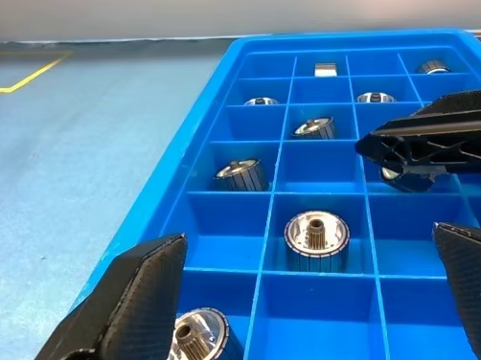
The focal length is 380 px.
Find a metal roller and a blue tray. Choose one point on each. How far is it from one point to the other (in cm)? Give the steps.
Metal roller: pixel (317, 236), depth ≈ 19.4 cm
Blue tray: pixel (366, 340), depth ≈ 17.8 cm
Offset across the image ≈ 5.2 cm
Depth offset = 19.4 − 17.8 = 1.6 cm
Distance = √(offset across the image² + depth offset²) = √(5.2² + 1.6²) = 5.4 cm
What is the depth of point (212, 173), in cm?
25.3
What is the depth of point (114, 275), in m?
0.07
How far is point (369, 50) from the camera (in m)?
0.35
